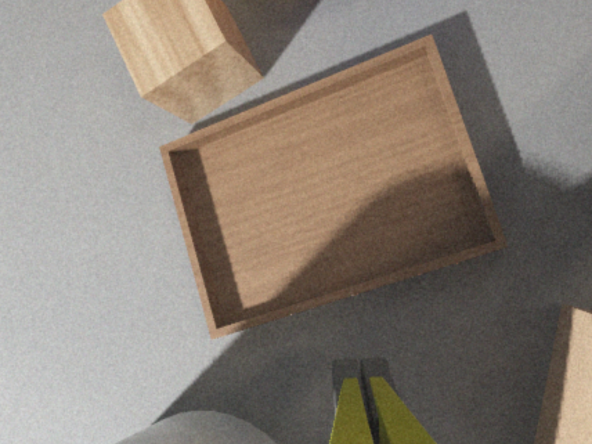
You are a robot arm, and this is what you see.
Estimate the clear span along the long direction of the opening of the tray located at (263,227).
Around 11 cm
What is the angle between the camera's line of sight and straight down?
Around 18 deg
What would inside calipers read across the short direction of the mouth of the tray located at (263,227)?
Around 7 cm
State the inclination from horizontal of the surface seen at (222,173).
Around 0 deg
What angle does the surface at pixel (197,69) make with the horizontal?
Around 89 deg
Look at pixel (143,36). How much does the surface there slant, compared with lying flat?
Around 0 deg
